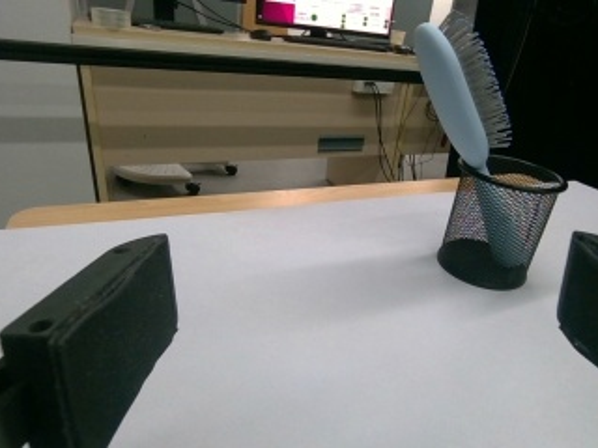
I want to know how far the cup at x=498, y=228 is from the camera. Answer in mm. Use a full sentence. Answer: Along the camera's viewing axis, the cup at x=498, y=228 is 323 mm out.
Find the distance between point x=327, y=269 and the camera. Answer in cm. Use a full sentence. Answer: Point x=327, y=269 is at a depth of 35.4 cm.
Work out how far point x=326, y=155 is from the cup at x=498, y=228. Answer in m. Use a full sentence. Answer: The cup at x=498, y=228 lies at a distance from point x=326, y=155 of about 1.392 m.
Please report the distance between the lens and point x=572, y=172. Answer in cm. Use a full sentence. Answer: The camera sees point x=572, y=172 at a depth of 140.8 cm.
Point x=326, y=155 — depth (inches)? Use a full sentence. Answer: The distance between the lens and point x=326, y=155 is 66.3 in.
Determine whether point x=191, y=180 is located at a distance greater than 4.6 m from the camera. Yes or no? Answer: No
